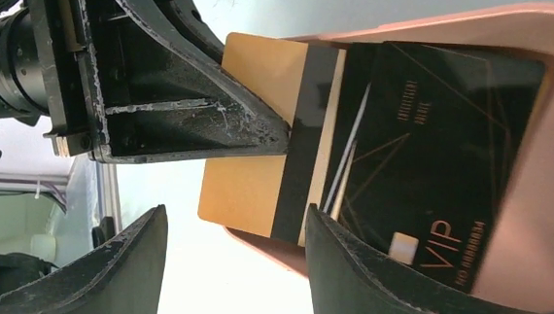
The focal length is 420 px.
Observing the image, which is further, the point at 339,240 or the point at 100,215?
the point at 100,215

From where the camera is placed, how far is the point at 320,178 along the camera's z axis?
0.172 metres

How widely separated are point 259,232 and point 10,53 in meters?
0.150

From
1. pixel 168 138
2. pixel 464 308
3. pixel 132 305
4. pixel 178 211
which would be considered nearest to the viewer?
pixel 464 308

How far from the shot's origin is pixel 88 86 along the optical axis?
178 mm

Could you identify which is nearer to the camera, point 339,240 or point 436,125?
point 339,240

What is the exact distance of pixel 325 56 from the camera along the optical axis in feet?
0.550

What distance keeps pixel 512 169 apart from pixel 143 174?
384 millimetres

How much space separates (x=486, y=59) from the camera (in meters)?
0.148

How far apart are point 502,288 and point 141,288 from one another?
118 millimetres

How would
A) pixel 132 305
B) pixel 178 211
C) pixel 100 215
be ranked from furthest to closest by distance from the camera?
pixel 100 215, pixel 178 211, pixel 132 305

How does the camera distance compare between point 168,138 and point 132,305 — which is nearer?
point 132,305

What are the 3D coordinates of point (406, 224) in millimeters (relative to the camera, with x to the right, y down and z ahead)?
(48, 25, 161)

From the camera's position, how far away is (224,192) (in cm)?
18.7

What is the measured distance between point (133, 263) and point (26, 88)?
0.148 meters

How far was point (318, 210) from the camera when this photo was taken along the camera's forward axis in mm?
136

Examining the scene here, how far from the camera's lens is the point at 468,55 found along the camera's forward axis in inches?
5.91

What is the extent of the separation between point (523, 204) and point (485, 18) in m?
0.063

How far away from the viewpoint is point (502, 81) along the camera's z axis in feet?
0.483

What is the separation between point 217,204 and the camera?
0.618ft

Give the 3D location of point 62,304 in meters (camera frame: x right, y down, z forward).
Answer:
(-0.035, 0.024, 0.065)

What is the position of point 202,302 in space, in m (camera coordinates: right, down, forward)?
(-0.058, 0.114, 0.319)

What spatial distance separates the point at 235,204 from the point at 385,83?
0.080 metres
